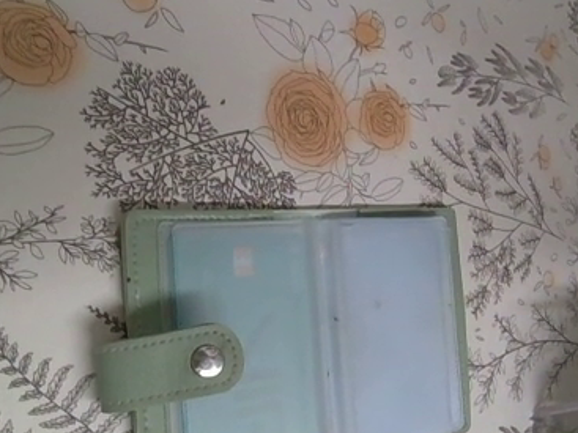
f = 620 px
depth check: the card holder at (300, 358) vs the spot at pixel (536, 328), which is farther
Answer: the spot at pixel (536, 328)
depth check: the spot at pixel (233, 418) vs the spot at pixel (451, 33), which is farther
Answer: the spot at pixel (451, 33)
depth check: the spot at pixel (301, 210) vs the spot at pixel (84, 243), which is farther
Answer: the spot at pixel (301, 210)
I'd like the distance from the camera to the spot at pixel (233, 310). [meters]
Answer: about 0.214 meters
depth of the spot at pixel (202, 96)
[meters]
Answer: about 0.224 meters
